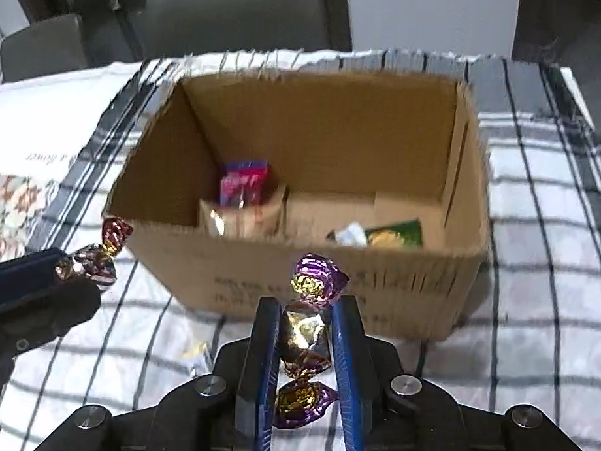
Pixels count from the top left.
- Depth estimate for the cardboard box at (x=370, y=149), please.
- 34.2 cm
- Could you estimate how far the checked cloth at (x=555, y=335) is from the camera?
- 28.1 cm
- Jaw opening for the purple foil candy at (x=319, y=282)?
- 1.8 cm
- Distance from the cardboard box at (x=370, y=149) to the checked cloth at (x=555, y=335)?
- 23.1 cm
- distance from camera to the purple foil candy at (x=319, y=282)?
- 13.0 cm
